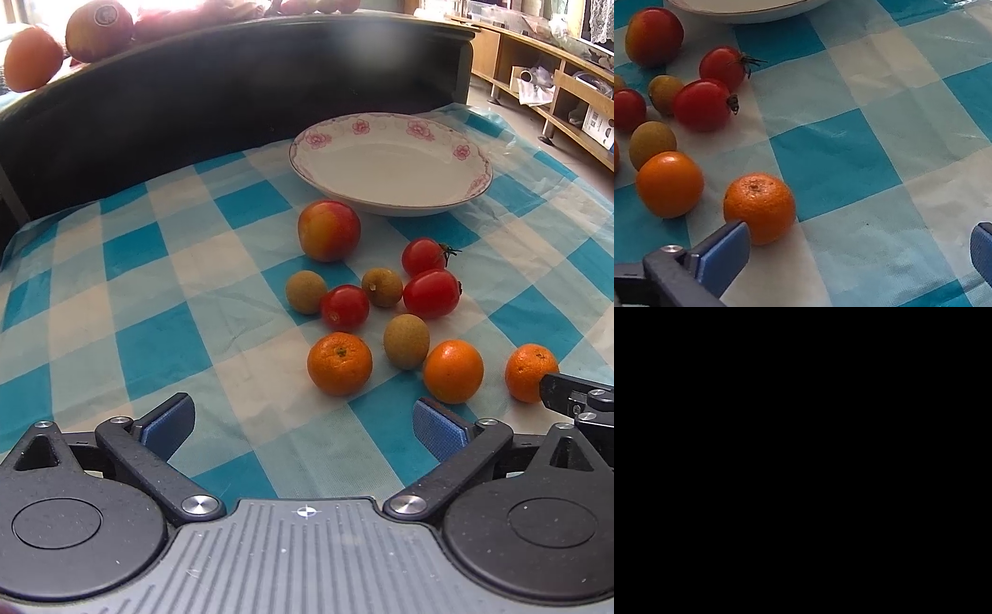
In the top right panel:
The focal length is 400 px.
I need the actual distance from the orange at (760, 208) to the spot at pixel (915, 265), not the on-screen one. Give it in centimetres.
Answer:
It comes to 7.2 centimetres.
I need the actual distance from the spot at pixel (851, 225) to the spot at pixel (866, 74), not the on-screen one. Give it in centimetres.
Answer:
It comes to 10.0 centimetres.
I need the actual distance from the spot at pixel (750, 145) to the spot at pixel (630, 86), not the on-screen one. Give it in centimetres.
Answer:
It comes to 10.9 centimetres.
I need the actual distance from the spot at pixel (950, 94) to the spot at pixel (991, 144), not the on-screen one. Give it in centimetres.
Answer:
It comes to 4.1 centimetres.
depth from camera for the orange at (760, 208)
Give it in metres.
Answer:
Roughly 0.167 metres.
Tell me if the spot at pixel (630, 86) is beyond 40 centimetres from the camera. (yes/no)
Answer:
no
